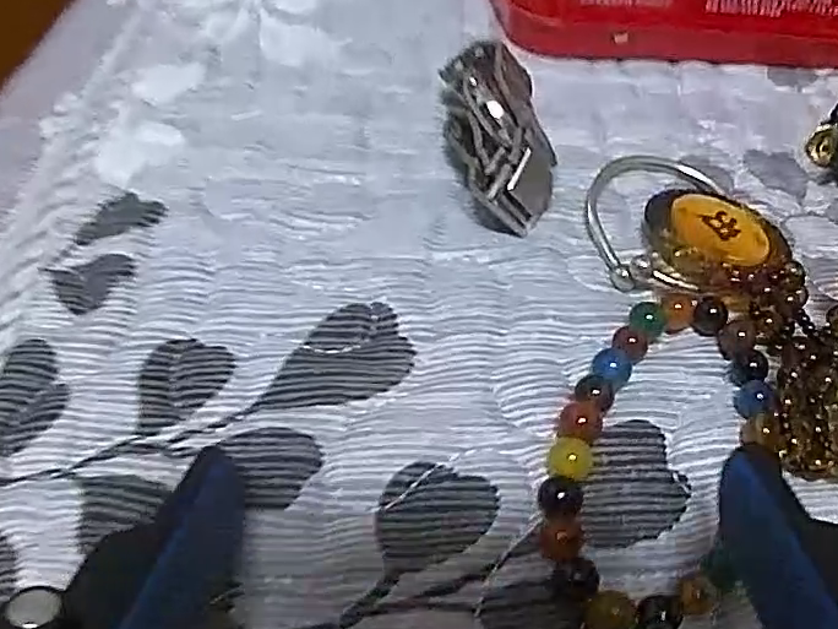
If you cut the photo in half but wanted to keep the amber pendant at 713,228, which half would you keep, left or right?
right
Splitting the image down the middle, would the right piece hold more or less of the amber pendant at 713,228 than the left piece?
more
